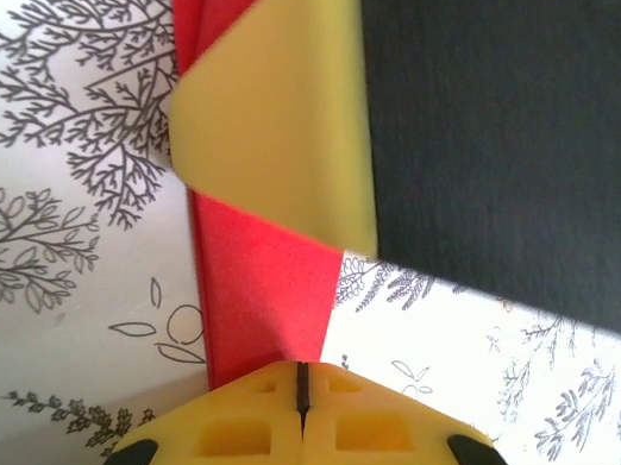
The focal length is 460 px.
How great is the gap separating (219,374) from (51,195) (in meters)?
0.04

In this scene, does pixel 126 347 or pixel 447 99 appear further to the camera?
pixel 126 347

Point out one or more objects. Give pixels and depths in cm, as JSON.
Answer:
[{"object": "narrow strip", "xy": [267, 300], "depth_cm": 9.1}]

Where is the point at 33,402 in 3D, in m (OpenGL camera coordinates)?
(-0.040, -0.025, -0.066)

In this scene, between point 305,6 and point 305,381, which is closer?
point 305,6

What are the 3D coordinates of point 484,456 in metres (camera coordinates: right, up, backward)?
(0.022, -0.028, -0.060)

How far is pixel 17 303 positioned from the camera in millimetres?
64

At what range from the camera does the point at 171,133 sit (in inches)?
2.90

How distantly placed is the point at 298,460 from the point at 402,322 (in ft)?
0.24

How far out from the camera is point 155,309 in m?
0.08

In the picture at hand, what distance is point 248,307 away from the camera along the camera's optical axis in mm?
89

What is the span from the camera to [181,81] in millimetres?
70

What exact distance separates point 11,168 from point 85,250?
1.6 cm

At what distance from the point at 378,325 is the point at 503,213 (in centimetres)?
7.5

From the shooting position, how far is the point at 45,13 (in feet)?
0.21

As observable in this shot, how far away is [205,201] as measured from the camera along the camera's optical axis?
0.08m

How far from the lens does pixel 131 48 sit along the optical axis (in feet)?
0.24

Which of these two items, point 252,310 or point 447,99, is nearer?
point 447,99
